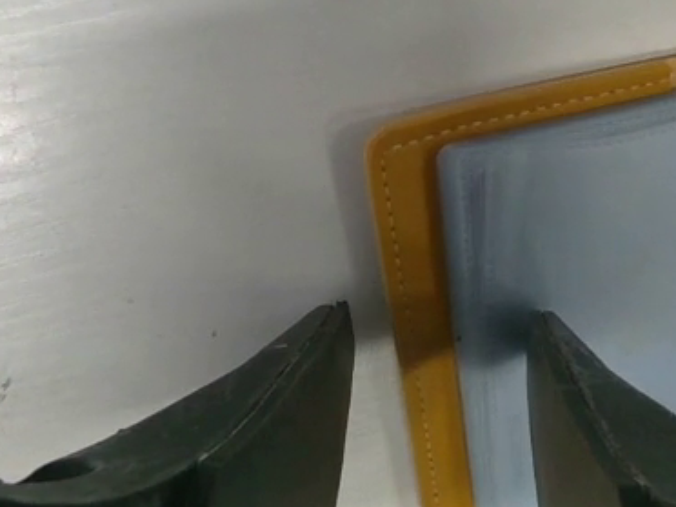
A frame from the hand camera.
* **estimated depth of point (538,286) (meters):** 0.15
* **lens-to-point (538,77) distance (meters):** 0.14
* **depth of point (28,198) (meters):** 0.13
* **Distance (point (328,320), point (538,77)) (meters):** 0.06
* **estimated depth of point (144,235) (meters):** 0.14
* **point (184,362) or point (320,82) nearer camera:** point (320,82)
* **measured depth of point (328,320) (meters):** 0.13
